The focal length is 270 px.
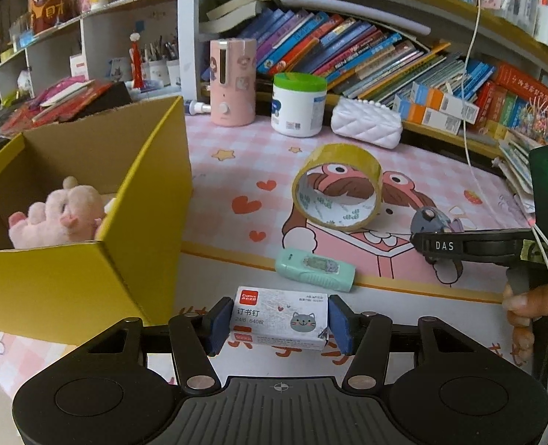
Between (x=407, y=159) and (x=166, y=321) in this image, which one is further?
(x=407, y=159)

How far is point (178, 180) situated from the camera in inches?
9.91

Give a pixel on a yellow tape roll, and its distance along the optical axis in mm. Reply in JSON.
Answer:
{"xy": [337, 188], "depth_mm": 349}

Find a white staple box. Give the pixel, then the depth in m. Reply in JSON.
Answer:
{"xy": [280, 322], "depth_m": 0.132}

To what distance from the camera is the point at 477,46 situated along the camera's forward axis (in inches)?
17.08

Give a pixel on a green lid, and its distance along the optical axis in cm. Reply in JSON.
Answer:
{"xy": [300, 82], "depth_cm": 39.6}

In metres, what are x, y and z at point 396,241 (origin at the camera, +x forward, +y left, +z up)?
(0.280, -0.134, -0.020)

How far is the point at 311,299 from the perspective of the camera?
0.463 feet

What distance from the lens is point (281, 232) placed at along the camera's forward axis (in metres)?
0.283

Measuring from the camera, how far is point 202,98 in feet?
1.823

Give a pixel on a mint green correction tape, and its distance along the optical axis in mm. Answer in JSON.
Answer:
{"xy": [315, 271], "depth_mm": 222}

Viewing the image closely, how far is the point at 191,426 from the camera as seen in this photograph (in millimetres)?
43

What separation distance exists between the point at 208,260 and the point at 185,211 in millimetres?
72

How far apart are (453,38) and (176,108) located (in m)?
0.613

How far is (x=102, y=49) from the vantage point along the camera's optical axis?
612mm

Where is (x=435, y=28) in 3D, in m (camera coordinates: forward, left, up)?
(0.415, -0.350, 0.437)

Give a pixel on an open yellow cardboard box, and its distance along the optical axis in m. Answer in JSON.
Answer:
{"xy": [149, 188], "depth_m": 0.167}

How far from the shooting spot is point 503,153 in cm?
39.7

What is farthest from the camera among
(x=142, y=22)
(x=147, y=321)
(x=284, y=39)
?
(x=142, y=22)

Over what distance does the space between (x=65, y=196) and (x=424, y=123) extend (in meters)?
0.595

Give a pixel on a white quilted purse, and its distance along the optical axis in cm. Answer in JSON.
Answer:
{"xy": [366, 122], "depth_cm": 42.3}

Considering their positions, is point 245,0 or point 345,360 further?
point 245,0

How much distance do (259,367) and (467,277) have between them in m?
0.237
